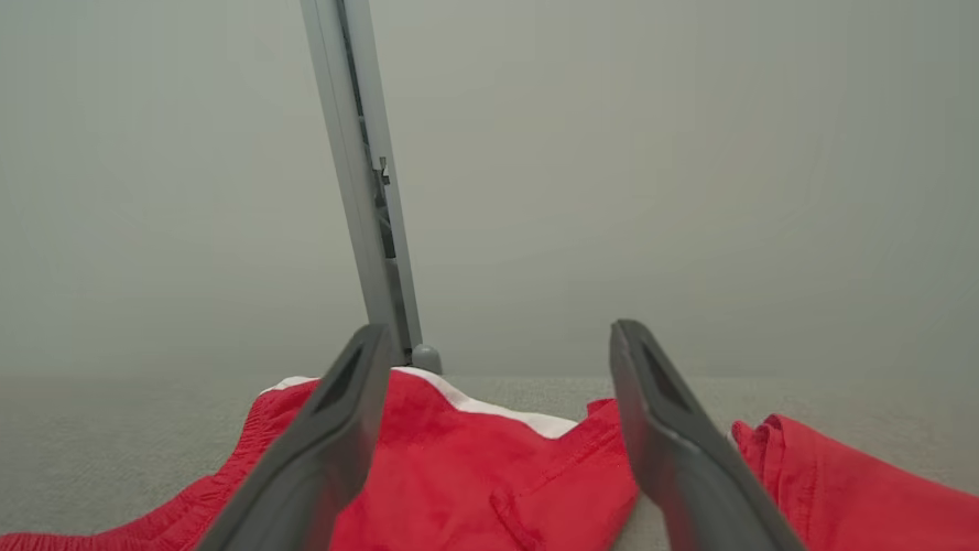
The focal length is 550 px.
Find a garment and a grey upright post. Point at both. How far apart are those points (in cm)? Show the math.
Garment: pixel (406, 524), depth ≈ 25.5 cm
Grey upright post: pixel (351, 127), depth ≈ 63.3 cm
Difference in the image plane ≈ 32.4 cm
Depth difference = 63.3 − 25.5 = 37.8 cm
Distance = √(difference in the image plane² + depth difference²) = √(32.4² + 37.8²) = 49.8 cm
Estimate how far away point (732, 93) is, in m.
0.542
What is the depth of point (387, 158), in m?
0.642
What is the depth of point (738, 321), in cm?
63.1
